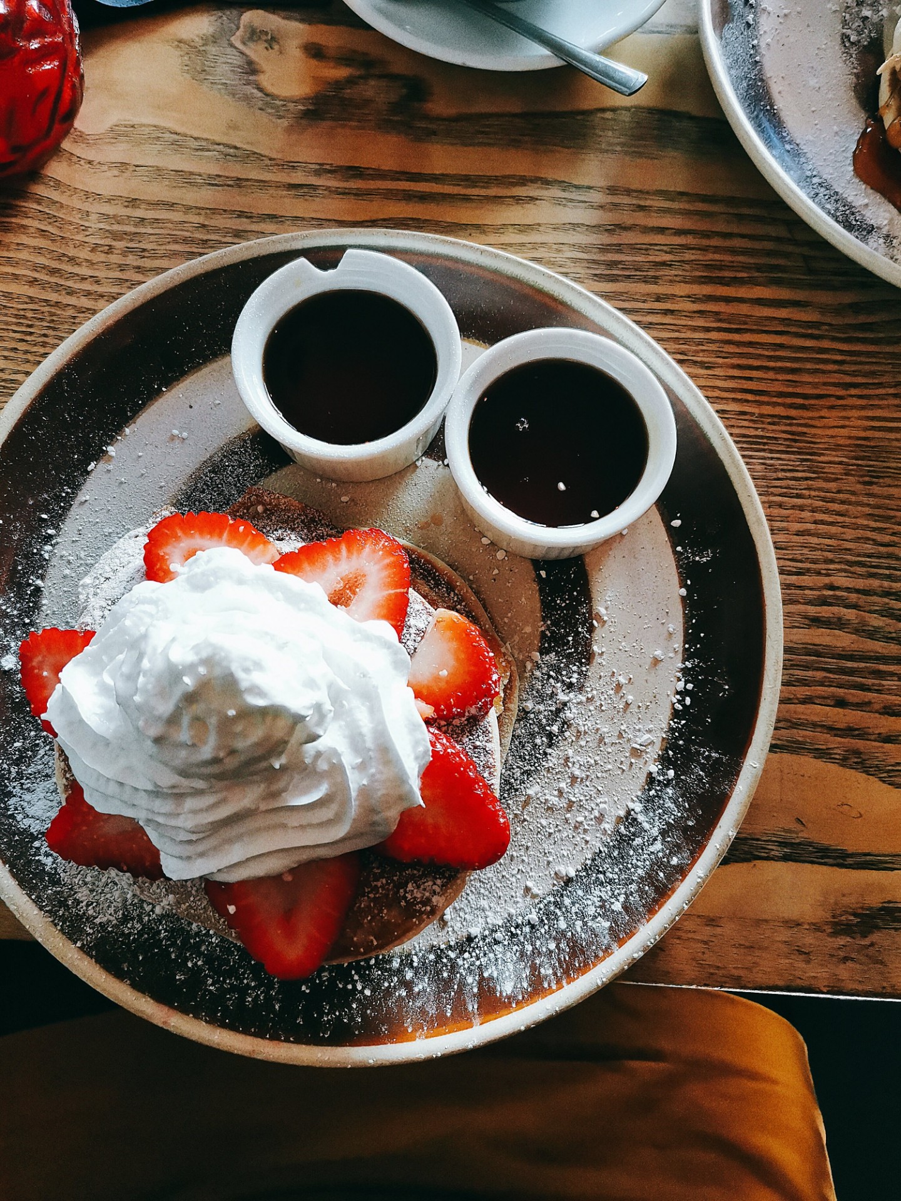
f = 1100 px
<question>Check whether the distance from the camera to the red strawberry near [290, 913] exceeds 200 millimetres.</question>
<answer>Yes</answer>
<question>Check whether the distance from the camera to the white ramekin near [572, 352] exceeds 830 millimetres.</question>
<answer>No</answer>
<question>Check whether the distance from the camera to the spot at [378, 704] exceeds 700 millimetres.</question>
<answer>No</answer>
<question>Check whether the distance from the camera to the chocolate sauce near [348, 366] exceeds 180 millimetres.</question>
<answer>Yes</answer>
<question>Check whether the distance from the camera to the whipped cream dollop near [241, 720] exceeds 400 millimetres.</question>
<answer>No</answer>
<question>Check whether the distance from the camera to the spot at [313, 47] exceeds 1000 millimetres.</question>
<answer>No</answer>
